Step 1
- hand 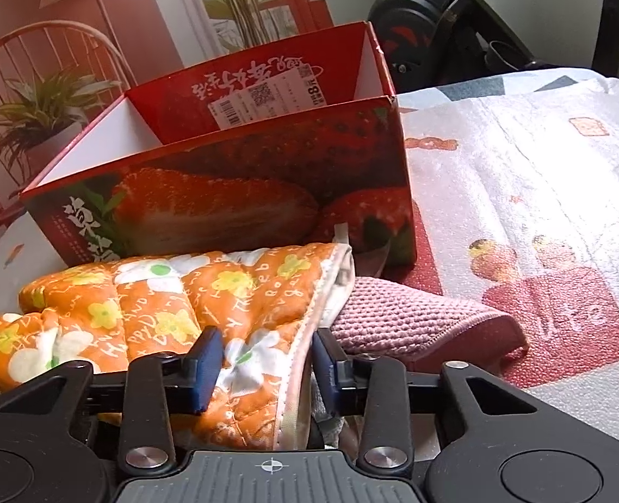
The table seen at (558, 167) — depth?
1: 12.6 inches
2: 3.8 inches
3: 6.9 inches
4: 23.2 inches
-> 1
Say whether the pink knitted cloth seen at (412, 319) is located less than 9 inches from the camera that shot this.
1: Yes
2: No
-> 1
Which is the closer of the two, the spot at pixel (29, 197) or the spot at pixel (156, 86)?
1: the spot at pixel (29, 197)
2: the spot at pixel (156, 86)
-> 1
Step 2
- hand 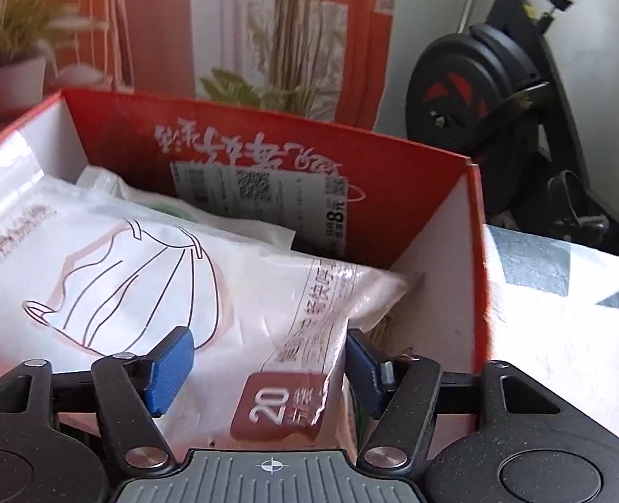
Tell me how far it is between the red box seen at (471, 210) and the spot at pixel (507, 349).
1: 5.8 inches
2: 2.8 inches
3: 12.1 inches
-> 1
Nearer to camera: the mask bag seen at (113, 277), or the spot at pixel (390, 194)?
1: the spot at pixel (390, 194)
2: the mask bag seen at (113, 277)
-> 2
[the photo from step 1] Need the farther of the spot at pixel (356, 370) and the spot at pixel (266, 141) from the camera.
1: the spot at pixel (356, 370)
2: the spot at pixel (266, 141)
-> 2
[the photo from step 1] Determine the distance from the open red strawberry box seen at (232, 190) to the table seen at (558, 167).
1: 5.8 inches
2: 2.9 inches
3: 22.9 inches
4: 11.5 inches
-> 4
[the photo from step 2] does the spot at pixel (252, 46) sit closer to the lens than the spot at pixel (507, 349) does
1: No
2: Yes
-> 1
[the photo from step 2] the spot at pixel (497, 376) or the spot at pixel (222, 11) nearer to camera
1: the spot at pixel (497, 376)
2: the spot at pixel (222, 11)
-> 1
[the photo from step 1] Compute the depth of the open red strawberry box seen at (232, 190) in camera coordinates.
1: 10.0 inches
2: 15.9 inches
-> 1
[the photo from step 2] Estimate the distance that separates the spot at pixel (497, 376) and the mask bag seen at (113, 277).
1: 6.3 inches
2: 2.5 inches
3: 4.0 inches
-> 1
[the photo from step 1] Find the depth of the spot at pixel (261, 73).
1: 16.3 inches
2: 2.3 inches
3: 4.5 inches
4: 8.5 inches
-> 1
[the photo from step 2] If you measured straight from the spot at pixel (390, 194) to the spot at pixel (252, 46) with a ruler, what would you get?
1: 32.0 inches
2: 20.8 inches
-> 2
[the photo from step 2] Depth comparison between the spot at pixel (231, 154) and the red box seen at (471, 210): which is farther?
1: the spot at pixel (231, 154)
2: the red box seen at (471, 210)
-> 1
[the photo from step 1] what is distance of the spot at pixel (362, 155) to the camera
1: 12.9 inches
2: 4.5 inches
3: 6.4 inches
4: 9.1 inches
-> 4
